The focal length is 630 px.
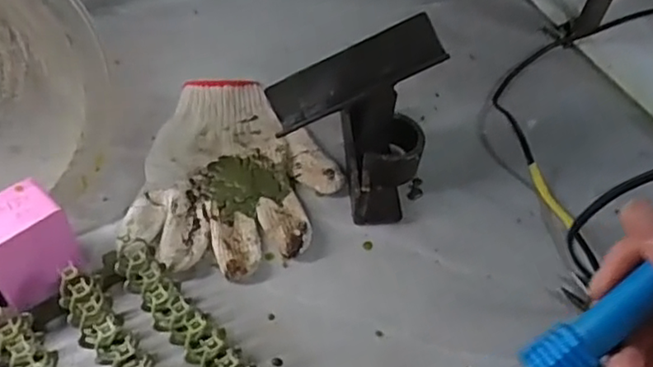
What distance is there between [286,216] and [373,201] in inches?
2.95

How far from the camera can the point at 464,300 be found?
448mm

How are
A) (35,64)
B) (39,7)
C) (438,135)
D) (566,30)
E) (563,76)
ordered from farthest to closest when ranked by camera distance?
1. (566,30)
2. (563,76)
3. (438,135)
4. (35,64)
5. (39,7)

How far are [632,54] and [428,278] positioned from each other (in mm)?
364

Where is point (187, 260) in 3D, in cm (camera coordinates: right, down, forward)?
(-9.8, 5.4, 44.1)

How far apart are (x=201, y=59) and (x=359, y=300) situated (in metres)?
0.317

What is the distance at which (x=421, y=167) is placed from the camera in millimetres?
535

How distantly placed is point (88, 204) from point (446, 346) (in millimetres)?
289

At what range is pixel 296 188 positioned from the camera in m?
0.505

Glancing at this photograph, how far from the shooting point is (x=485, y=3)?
2.350 ft

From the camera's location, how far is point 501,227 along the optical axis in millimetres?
503

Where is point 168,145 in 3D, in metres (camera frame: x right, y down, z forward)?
(-0.129, -0.031, 0.514)

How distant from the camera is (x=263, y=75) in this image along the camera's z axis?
2.045ft

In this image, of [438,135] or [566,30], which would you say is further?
[566,30]

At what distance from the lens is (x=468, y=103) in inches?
23.53

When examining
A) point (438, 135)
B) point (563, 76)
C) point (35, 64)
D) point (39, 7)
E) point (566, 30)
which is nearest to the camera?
point (39, 7)

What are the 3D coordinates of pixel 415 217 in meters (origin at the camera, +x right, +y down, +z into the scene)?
(0.071, 0.027, 0.497)

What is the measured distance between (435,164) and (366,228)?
97 mm

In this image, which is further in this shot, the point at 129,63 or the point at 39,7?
the point at 129,63

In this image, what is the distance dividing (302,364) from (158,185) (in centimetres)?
18.2

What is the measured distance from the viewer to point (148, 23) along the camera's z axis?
0.647 meters

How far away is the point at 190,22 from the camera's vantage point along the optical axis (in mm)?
663
